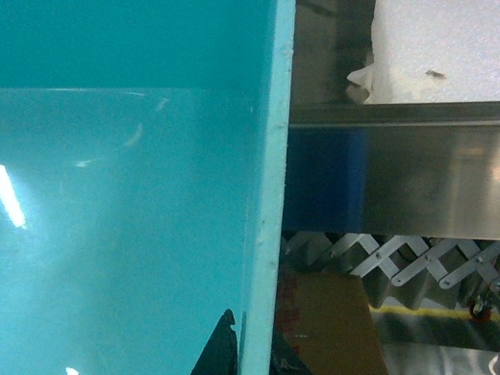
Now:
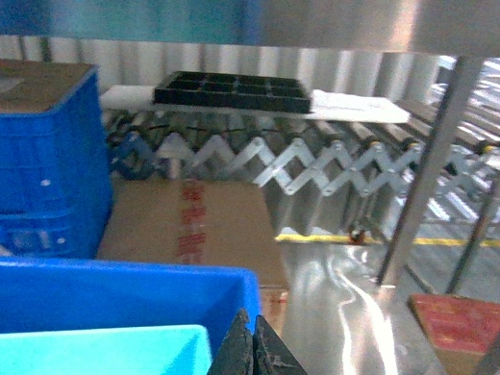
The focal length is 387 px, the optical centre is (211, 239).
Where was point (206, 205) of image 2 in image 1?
[298, 306]
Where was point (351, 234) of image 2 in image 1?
[472, 309]
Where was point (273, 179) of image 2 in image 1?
[377, 268]
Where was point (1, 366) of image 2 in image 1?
out of view
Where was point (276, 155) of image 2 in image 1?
[381, 242]
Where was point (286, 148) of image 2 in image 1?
[393, 236]
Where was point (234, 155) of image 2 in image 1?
[331, 243]
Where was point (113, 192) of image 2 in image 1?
hidden
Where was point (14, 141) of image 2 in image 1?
hidden
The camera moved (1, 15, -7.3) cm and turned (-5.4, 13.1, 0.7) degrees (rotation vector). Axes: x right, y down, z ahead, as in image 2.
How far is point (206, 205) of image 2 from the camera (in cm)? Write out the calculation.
In image 1: (298, 306)
Lens distortion: small
With the camera's turn undone = (298, 306) rotated by (5.4, -13.1, -0.7) degrees = (208, 267)
Disparity in y = 267 - 205 = 62 px
Pixels from centre = 267 - 239 = 28 px
Depth = (focal length * move down - pixels from centre * move ahead) / disparity = (387 * 15 - 28 * (-7.3)) / 62 = (5805 - (-204.4)) / 62 = 6009.4 / 62 = 96.9 cm
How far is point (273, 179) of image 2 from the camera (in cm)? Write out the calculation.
In image 1: (377, 268)
Lens distortion: small
With the camera's turn undone = (377, 268) rotated by (5.4, -13.1, -0.7) degrees = (280, 229)
Disparity in y = 229 - 179 = 50 px
Pixels from centre = 229 - 239 = -10 px
Depth = (focal length * move down - pixels from centre * move ahead) / disparity = (387 * 15 - (-10) * (-7.3)) / 50 = (5805 - 73) / 50 = 5732 / 50 = 114.6 cm
